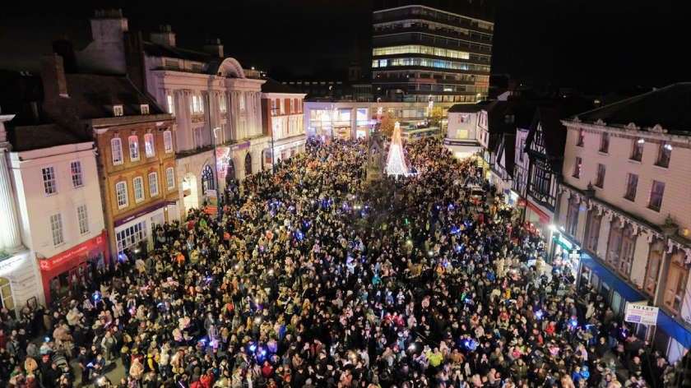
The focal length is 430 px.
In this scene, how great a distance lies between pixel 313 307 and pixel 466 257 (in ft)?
27.1

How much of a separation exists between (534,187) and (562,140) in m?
3.75

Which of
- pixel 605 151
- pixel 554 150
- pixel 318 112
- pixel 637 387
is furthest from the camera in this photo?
pixel 318 112

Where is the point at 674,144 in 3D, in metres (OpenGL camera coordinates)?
(11.98, 1.81, -15.77)

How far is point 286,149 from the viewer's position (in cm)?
5566

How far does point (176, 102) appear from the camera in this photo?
106ft

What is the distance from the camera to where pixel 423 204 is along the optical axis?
28.6 meters

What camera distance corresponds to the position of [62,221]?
20.3 meters

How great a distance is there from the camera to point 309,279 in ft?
58.4

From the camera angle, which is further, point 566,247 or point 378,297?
point 566,247

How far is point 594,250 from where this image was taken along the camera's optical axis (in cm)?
2081

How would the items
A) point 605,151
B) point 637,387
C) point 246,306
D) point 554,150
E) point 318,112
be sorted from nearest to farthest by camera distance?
point 637,387
point 246,306
point 605,151
point 554,150
point 318,112

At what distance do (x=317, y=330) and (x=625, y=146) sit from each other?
15383 millimetres

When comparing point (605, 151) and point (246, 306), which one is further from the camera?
point (605, 151)

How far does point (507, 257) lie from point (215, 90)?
92.3 feet

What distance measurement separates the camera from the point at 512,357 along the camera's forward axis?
42.9 feet

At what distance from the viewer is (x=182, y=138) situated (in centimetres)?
3294

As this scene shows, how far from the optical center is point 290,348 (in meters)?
13.1

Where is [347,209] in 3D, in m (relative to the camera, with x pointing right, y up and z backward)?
(0.13, -1.00, -28.42)

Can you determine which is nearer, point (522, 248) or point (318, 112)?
point (522, 248)

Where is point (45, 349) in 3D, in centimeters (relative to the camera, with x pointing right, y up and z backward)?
(-941, -489, -1361)

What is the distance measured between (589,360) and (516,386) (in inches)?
123

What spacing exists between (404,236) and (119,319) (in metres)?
13.9
